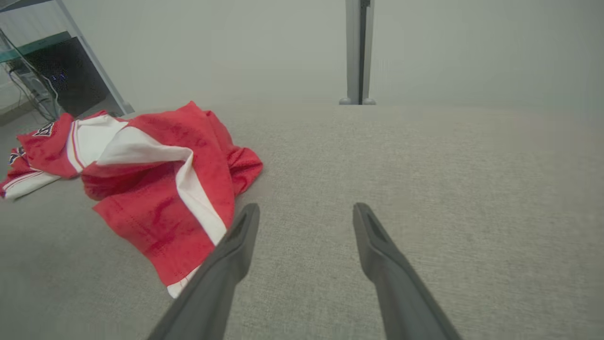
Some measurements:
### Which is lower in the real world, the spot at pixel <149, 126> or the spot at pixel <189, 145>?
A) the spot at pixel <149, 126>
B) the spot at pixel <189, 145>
B

